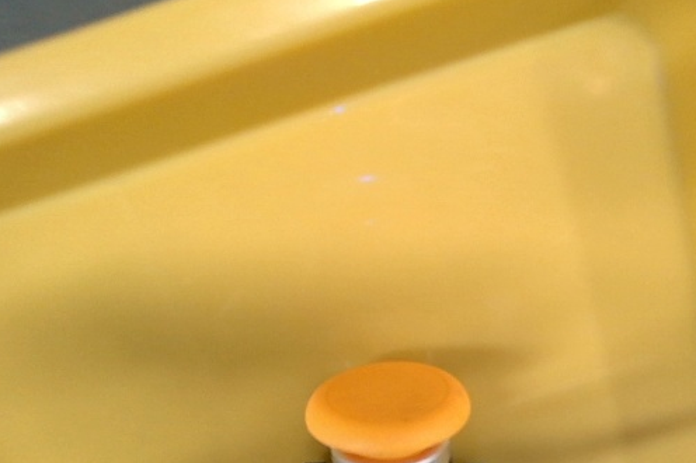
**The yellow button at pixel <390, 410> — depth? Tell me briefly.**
The depth of the yellow button at pixel <390, 410> is 12.1 cm.

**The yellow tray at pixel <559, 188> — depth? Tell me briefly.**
The depth of the yellow tray at pixel <559, 188> is 14.3 cm.

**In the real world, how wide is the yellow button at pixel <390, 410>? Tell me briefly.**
The width of the yellow button at pixel <390, 410> is 3.7 cm.

